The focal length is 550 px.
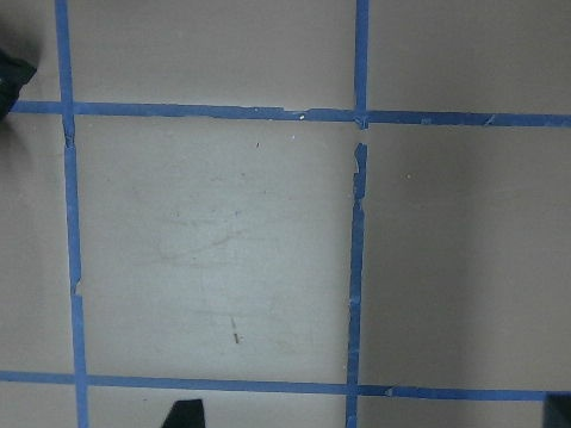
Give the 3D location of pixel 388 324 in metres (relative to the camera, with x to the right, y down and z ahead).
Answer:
(0.088, 0.096, 0.473)

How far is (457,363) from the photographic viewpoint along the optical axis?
473 mm

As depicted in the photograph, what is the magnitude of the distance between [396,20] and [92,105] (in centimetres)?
25.4

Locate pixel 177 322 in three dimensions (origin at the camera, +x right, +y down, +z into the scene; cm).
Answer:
(-9.4, 9.4, 48.9)

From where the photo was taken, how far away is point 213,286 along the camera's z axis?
0.480 meters

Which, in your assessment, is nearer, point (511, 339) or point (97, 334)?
point (511, 339)

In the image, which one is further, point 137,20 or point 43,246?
point 43,246

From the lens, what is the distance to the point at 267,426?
49.9 cm

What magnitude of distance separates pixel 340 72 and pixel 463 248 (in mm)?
178

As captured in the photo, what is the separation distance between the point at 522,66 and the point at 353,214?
0.179 metres

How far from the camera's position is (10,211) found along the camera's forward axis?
0.483m

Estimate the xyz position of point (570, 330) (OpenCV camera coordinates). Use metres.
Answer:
(0.244, 0.101, 0.459)

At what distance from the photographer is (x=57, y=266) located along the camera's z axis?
48.9cm

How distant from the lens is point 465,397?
47.8cm

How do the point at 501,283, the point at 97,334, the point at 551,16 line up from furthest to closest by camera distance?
the point at 97,334
the point at 501,283
the point at 551,16

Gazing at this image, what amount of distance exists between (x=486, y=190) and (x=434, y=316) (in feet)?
0.382

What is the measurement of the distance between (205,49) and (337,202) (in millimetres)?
162

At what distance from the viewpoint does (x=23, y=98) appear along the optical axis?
0.465 m

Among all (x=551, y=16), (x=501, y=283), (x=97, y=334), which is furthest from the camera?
(x=97, y=334)

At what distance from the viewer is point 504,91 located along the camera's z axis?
16.97 inches

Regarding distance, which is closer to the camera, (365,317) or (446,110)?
(446,110)

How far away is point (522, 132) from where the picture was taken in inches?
17.12

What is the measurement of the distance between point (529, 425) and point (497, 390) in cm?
4.4
